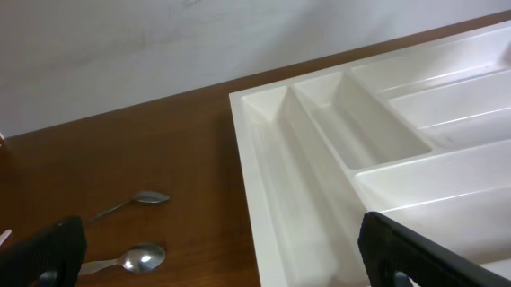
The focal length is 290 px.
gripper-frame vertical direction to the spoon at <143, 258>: down
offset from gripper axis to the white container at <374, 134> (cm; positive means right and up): (18.3, -9.4)
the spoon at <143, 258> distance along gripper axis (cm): 12.5
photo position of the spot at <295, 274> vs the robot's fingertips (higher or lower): lower
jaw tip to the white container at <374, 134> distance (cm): 31.9
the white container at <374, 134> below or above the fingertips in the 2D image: above
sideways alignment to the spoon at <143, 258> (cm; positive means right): -7.9
